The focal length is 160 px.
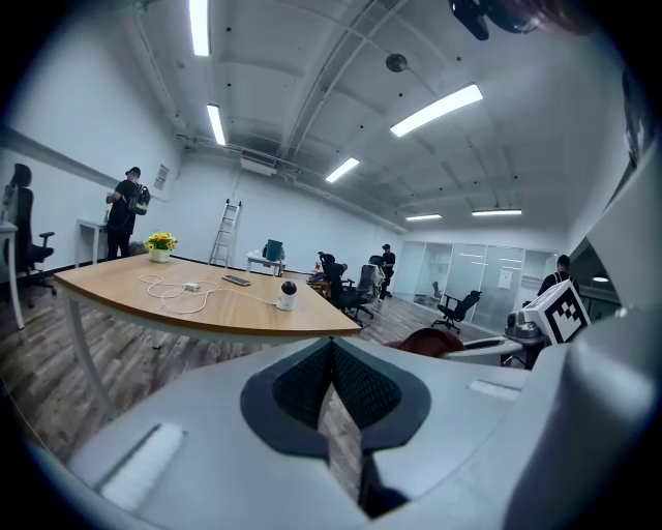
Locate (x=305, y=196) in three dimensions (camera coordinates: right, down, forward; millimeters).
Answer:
(-741, -2021, 4558)

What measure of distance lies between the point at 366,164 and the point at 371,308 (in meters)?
3.79

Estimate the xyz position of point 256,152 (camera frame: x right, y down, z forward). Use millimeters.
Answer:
(-1698, -2518, 2972)

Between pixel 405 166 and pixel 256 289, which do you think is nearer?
pixel 256 289

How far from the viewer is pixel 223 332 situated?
37.0 centimetres

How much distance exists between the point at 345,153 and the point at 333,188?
1217 millimetres

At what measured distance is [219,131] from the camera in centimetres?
201.8

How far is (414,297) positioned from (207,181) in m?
7.57

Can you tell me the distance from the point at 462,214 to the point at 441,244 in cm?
131.1

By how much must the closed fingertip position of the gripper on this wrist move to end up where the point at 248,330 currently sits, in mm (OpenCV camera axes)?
(-241, 145, 289)

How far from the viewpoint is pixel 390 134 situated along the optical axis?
255.3cm

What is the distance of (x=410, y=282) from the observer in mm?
5621

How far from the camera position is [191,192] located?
3.13 m

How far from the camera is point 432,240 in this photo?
5.16 meters

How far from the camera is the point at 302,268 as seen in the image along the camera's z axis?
15.366 feet

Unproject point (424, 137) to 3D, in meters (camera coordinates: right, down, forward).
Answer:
(1.941, -2.559, 2.398)

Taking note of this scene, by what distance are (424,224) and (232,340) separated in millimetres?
6841

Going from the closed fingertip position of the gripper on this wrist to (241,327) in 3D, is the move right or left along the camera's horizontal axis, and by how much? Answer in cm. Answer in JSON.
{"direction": "left", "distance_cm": 25.8}

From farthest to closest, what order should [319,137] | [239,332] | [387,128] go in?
[319,137] > [387,128] > [239,332]

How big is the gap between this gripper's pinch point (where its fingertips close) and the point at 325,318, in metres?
0.54

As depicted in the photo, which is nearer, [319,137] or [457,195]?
[319,137]

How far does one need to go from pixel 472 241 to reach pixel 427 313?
105.73 inches

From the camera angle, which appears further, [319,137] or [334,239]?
[334,239]

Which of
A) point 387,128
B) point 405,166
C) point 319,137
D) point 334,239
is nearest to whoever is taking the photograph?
point 387,128

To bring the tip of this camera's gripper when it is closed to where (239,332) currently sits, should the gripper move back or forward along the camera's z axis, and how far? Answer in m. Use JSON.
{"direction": "forward", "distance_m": 0.279}

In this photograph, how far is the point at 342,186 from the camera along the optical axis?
4739 millimetres

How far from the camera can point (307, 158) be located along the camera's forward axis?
3.95 metres
